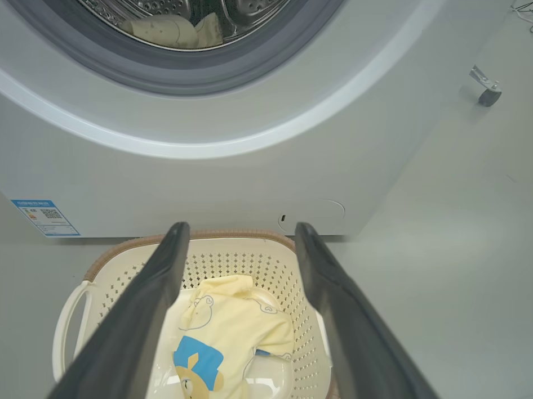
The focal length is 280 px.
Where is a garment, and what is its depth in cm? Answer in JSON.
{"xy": [232, 326], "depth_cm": 38.0}
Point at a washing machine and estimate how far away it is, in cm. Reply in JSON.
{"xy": [132, 135], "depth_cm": 34.0}
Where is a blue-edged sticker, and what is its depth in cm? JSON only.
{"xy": [42, 212], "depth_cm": 44.0}
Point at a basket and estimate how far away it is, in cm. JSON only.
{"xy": [253, 253], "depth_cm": 40.3}
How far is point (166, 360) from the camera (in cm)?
39.9
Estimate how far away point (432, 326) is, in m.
0.445
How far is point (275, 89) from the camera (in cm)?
29.8
